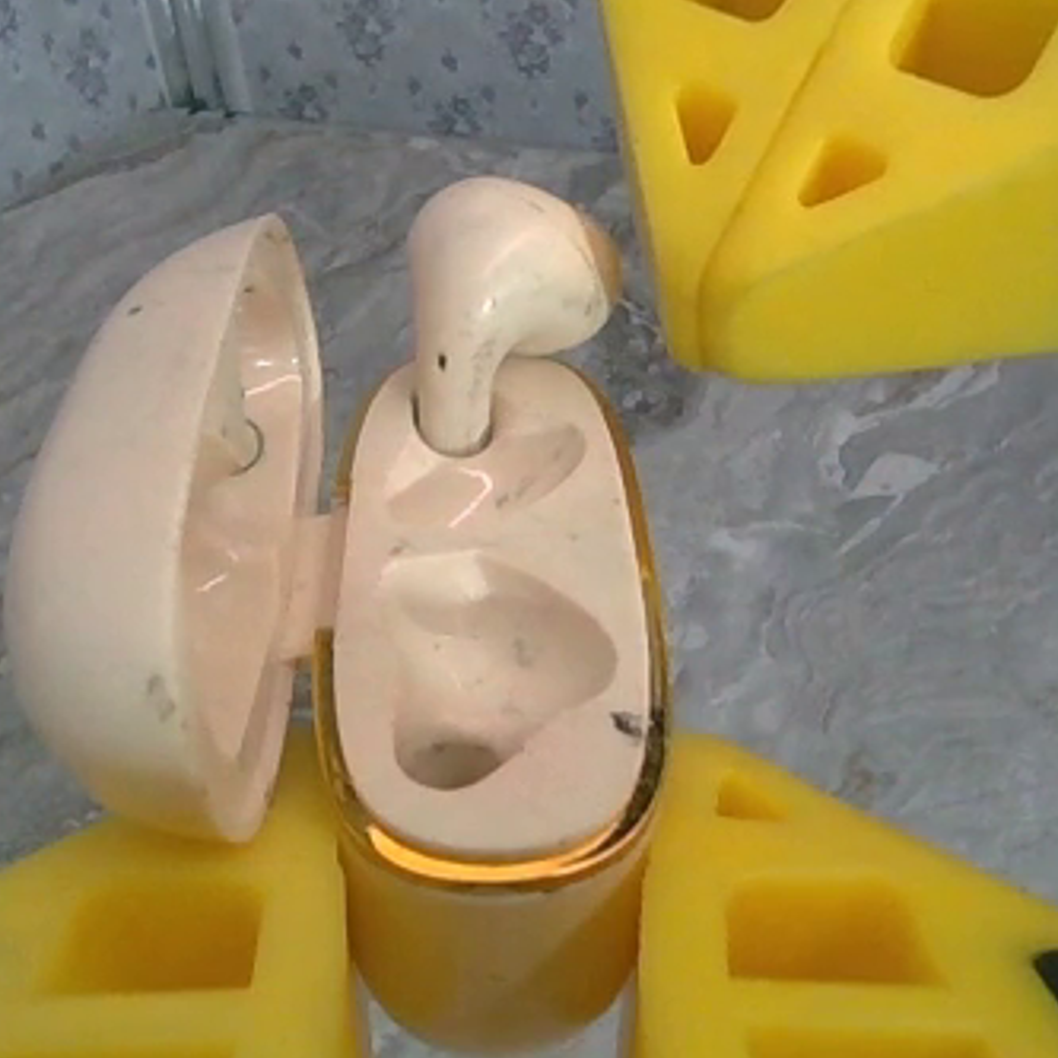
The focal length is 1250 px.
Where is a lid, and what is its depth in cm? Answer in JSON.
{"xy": [150, 576], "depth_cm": 6.9}
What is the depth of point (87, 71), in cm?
78.7
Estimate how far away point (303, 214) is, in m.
0.662
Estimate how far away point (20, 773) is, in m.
0.378
